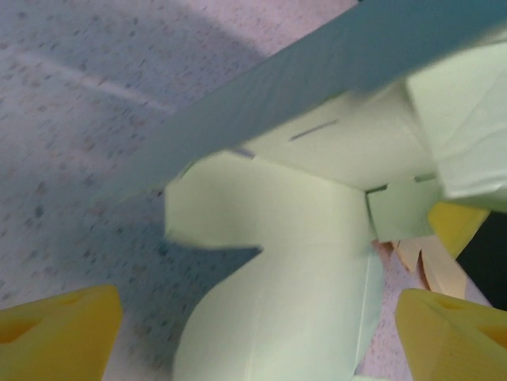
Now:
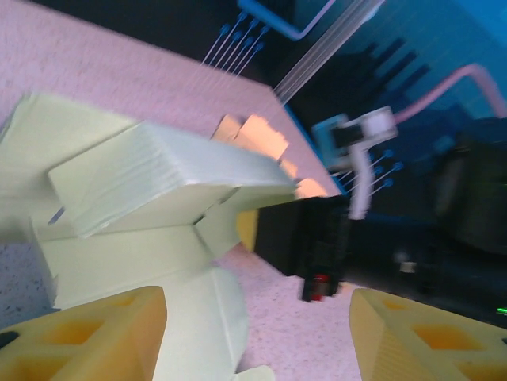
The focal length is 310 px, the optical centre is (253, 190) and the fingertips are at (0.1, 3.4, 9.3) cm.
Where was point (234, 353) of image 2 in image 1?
[358, 355]
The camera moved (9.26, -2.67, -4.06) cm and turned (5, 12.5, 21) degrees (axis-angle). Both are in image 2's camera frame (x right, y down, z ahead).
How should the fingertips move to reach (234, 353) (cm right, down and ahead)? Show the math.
Same point in image 1: (358, 355)
Lens distortion: small
Without the rotation = (358, 355) rotated by (-5, -12.5, -21) degrees = (346, 342)
Parallax in x = 346 - 234 = 112 px
Pixels from centre = 346 - 253 = 93 px
Depth = (focal length * move right - pixels from centre * move ahead) / parallax = (310 * 9.26 - 93 * (-4.06)) / 112 = (2870.6 - (-377.58)) / 112 = 3248.18 / 112 = 29.0 cm
Right of the camera ≈ -1.8 cm
Down from the camera ≈ 15.4 cm
Offset = (right, down, depth) - fingertips = (-1.8, 15.4, 29.0) - (0.1, 3.4, 9.3) = (-1.9, 12.0, 19.7) cm
If I closed now, would that point be between the fingertips? no
